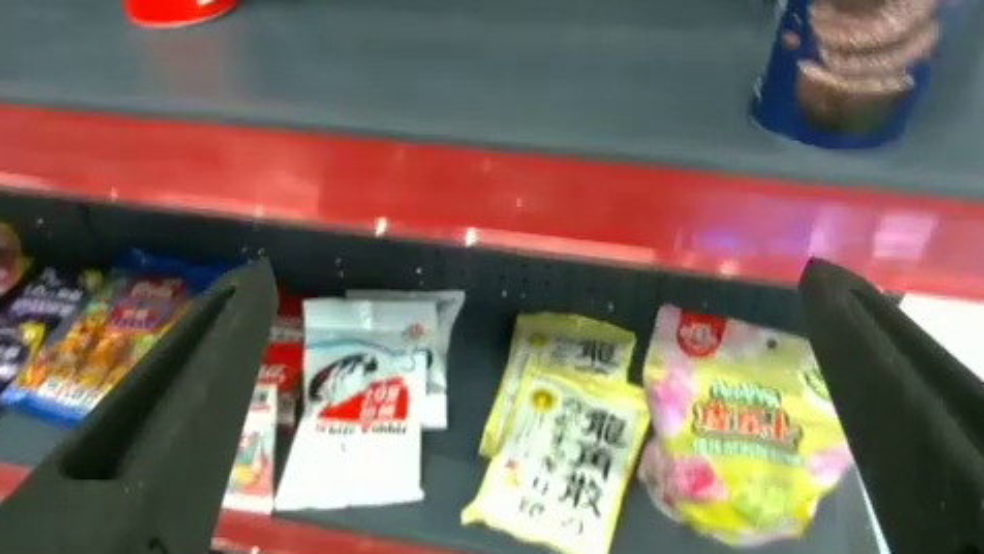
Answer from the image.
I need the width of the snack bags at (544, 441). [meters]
Approx. 0.12m
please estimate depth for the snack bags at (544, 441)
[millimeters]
Approx. 660mm
